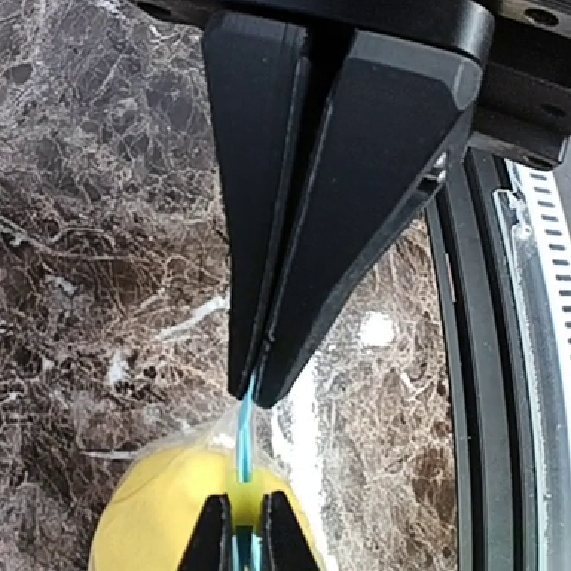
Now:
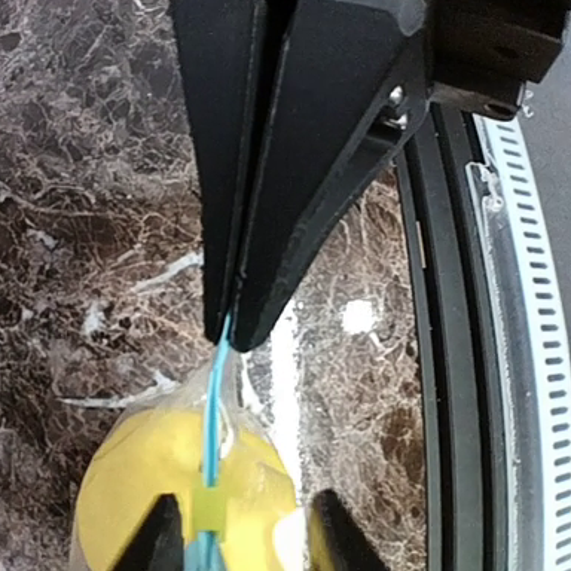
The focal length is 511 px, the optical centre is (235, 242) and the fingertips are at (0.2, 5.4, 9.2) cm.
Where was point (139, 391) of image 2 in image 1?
[165, 441]
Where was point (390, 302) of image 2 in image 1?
[421, 340]
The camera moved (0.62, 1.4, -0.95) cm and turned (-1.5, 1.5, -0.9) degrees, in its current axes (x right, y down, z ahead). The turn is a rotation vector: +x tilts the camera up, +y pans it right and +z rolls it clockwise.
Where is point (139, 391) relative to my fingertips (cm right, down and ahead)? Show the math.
Same point in image 1: (165, 441)
Lens distortion: too large to triangulate
Depth by eye ≈ 21.7 cm
Right of the camera ≈ -4.3 cm
Down from the camera ≈ 6.6 cm
Offset = (right, down, depth) − fingertips = (-4.3, 6.6, 21.7) − (0.2, 5.4, 9.2) = (-4.5, 1.2, 12.5) cm
Between the fingers? no
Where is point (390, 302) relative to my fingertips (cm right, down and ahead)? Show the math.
Same point in image 1: (421, 340)
Lens distortion: too large to triangulate
Depth by eye ≈ 26.5 cm
Right of the camera ≈ 8.3 cm
Down from the camera ≈ 3.2 cm
Offset = (right, down, depth) − fingertips = (8.3, 3.2, 26.5) − (0.2, 5.4, 9.2) = (8.1, -2.2, 17.3) cm
Between the fingers? no
